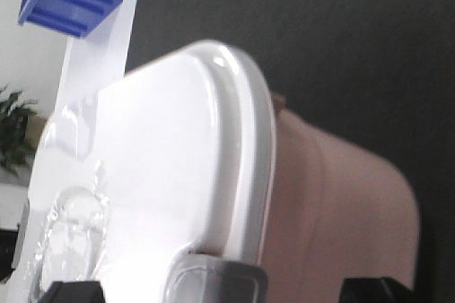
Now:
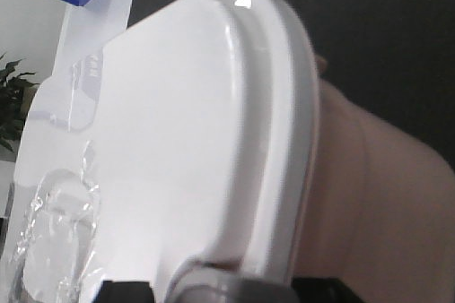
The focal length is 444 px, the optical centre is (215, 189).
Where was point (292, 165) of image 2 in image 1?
[251, 172]
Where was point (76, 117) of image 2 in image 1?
[86, 143]
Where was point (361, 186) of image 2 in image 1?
[314, 188]
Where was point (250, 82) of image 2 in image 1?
[220, 111]
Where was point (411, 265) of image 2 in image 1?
[364, 252]
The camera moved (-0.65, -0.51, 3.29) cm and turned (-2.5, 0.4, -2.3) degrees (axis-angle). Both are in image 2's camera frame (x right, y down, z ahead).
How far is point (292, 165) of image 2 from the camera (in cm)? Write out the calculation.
Same point in image 1: (251, 172)
Lens distortion: small
Without the rotation = (251, 172) rotated by (2.5, -0.4, 2.3) degrees = (249, 154)
Shift in x = 249 - 292 = -43 px
Pixels from centre = 249 - 215 = 34 px
Depth = (focal length * move right - pixels from centre * move ahead) / shift = (444 * (-0.65) - 34 * 3.29) / (-43) = (-288.6 - 111.86) / (-43) = -400.46 / (-43) = 9.3 cm
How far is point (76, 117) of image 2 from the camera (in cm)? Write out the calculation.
Same point in image 1: (86, 143)
Lens distortion: small
Without the rotation = (86, 143) rotated by (2.5, -0.4, 2.3) degrees = (84, 118)
Shift in x = 84 - 76 = 8 px, too small to triangulate
Depth by eye: about 18.9 cm
